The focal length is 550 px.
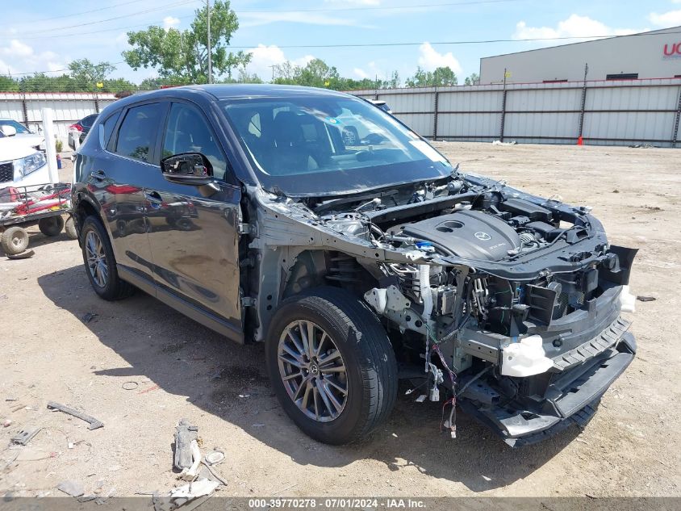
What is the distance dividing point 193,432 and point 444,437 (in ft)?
5.10

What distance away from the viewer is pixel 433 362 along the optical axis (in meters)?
3.01

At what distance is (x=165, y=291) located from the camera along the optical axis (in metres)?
4.51

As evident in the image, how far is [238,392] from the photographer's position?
3868 mm

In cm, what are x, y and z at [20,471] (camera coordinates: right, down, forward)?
(-180, 122, 308)

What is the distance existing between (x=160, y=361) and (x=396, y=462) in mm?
2253

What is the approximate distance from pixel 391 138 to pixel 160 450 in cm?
288

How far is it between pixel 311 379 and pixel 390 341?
1.82 feet

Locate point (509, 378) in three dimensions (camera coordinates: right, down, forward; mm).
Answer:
(882, 640, 2849)

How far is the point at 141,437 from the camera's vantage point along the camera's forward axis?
3.38 m

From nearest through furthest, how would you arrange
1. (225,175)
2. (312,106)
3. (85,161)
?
(225,175), (312,106), (85,161)

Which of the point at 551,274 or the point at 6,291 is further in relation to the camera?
the point at 6,291

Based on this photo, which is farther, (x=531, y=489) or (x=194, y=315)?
(x=194, y=315)

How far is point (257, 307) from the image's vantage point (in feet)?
11.7

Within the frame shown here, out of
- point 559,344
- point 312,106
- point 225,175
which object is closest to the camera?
point 559,344

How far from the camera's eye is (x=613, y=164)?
16713mm

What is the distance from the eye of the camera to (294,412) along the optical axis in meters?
3.35

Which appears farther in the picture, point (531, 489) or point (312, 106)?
point (312, 106)

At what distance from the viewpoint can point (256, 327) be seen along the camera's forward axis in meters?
3.62

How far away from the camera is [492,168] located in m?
16.6

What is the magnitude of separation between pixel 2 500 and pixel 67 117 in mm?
33651

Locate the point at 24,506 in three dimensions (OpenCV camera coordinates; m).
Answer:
(-1.62, 1.29, 2.80)

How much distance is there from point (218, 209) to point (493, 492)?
7.66ft
